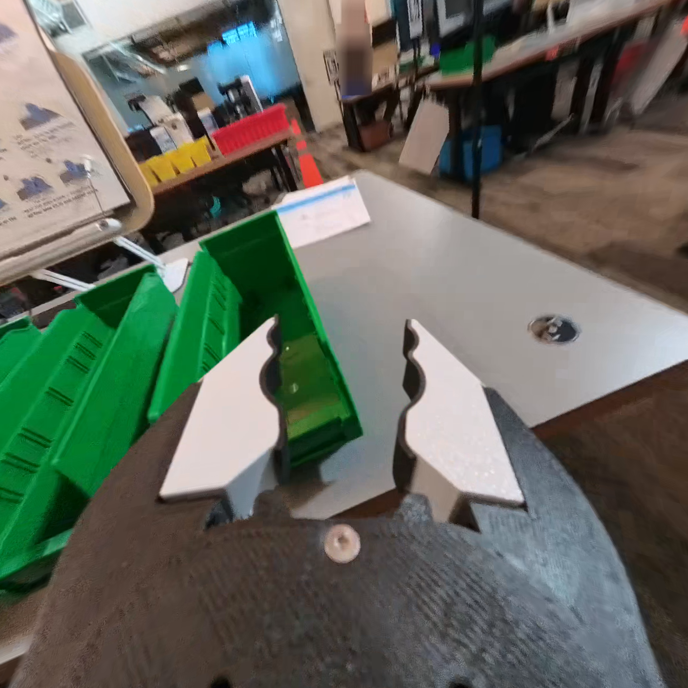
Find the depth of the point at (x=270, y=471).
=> 2.8 inches
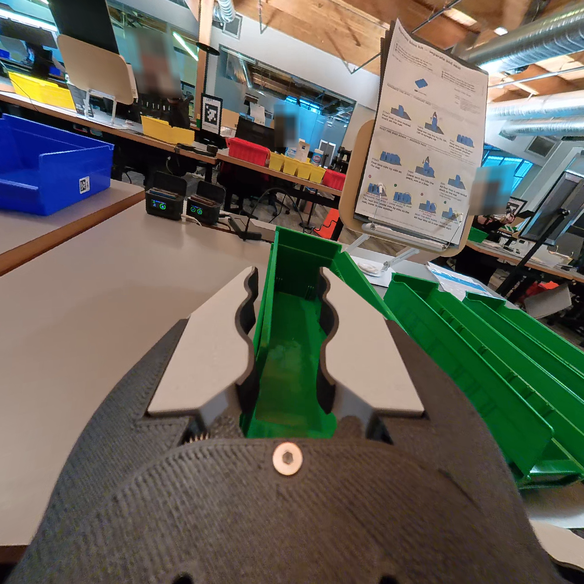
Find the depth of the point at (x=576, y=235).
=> 115.6 inches
